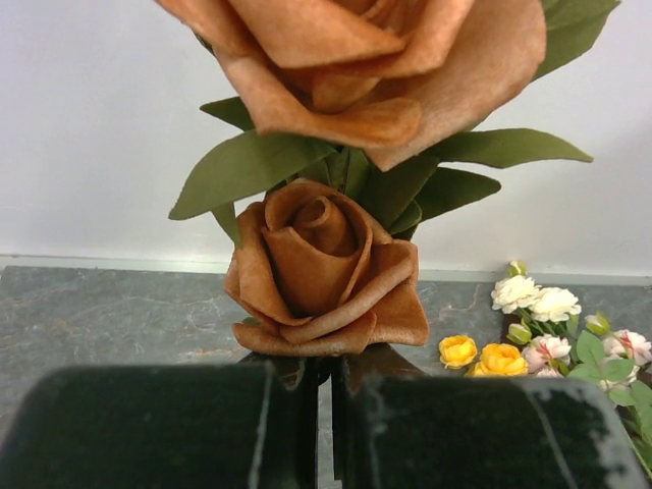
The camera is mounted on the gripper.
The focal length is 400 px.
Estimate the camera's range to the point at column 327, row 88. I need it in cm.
About 7.4 centimetres.
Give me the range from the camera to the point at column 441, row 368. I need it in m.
About 0.564 metres.
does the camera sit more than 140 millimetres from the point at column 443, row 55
No.
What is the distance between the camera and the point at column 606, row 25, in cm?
About 34.7 centimetres.
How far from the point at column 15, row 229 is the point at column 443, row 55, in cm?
About 59.1 centimetres.
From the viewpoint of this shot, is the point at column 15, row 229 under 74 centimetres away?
Yes.
